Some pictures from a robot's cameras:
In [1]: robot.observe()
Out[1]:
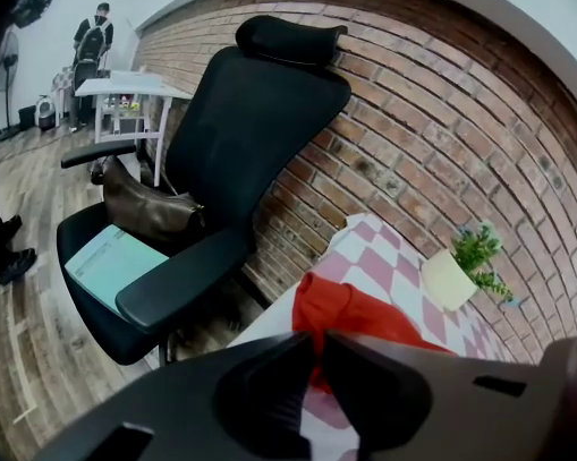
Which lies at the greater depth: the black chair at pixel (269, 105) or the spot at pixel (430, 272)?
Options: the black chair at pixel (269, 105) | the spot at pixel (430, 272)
the black chair at pixel (269, 105)
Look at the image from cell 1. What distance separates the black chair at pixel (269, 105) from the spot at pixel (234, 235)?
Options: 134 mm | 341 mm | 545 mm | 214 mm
341 mm
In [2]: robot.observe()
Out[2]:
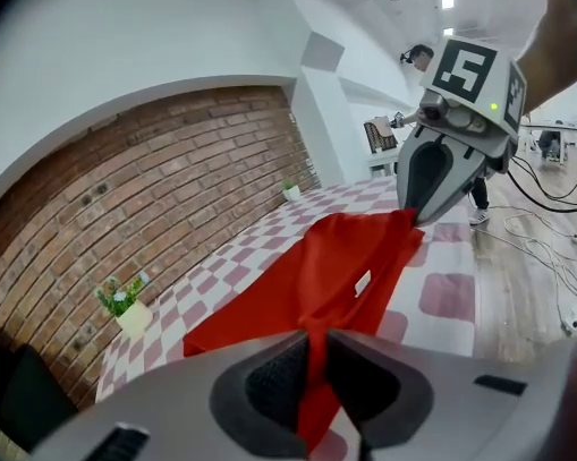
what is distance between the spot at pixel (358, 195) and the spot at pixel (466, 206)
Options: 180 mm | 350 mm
350 mm
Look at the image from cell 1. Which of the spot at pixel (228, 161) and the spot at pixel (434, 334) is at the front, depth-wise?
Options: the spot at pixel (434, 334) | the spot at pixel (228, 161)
the spot at pixel (434, 334)
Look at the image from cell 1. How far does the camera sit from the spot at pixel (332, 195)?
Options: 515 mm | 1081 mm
515 mm
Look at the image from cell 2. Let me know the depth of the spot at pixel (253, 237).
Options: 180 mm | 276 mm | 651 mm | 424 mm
651 mm
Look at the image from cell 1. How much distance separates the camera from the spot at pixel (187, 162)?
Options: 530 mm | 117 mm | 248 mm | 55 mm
530 mm
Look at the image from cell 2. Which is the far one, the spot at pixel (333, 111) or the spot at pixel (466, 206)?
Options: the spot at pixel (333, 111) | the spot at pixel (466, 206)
the spot at pixel (333, 111)
